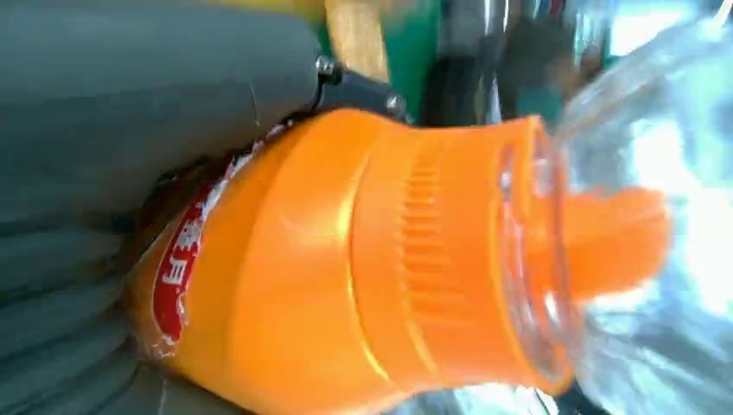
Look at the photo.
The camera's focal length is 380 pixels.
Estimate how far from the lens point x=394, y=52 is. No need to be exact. Depth: 647 mm.
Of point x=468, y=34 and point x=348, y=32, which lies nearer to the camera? The nearer one is point x=348, y=32.
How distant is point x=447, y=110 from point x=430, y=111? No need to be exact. Around 38 mm, point to point.
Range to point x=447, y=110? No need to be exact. That's 789 mm.
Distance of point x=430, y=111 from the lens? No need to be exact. 811 mm.
